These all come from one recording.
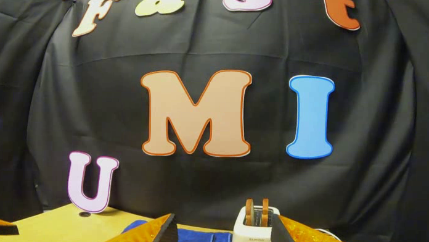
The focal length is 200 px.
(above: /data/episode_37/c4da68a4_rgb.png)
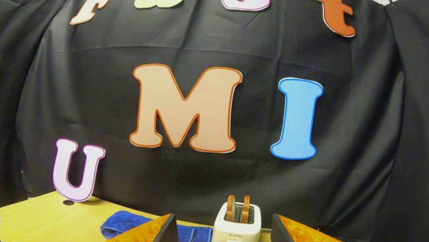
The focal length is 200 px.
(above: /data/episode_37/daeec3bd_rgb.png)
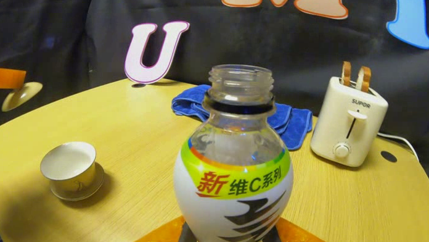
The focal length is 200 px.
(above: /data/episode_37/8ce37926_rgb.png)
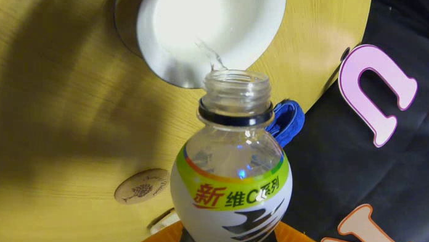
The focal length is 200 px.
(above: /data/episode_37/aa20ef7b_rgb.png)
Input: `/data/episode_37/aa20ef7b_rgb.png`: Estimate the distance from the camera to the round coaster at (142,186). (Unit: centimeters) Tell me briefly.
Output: 26.6 cm from the camera.
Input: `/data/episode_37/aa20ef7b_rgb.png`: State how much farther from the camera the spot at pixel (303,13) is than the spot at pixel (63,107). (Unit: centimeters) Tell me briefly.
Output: Estimated 9.0 cm.
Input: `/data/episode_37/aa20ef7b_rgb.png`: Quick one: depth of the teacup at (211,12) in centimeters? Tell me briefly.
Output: Somewhere near 11.8 cm.
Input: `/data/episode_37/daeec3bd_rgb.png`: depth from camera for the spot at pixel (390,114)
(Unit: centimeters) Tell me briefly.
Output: The camera is 57.8 cm from the spot at pixel (390,114).
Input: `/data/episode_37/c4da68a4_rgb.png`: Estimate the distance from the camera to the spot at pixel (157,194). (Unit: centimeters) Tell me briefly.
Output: The spot at pixel (157,194) sits about 70.0 cm away.
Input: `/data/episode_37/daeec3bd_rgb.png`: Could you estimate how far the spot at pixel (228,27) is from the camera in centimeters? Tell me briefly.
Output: About 67.5 cm from the camera.
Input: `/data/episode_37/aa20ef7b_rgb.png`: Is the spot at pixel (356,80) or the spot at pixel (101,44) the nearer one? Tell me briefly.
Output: Closer: the spot at pixel (101,44)
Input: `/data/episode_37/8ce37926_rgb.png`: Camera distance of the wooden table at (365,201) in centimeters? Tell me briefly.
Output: It's 23.4 cm away.
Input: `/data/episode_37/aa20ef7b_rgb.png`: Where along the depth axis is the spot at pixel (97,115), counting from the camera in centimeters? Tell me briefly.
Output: That's 15.4 cm.
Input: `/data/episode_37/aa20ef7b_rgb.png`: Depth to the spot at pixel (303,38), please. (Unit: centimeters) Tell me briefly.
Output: Its depth is about 26.1 cm.
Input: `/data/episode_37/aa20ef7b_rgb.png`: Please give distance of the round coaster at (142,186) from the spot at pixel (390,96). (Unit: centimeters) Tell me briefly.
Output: About 76.3 cm apart.
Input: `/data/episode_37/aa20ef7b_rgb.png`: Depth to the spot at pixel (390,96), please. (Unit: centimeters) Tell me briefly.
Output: The camera is 47.0 cm from the spot at pixel (390,96).
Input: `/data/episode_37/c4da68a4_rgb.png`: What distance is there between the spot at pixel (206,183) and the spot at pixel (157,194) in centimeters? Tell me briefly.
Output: It comes to 21.0 cm.
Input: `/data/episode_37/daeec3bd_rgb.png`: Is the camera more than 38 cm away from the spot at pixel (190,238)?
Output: Yes
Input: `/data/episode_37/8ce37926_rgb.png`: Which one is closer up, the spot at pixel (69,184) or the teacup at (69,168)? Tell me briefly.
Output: The spot at pixel (69,184), I think.
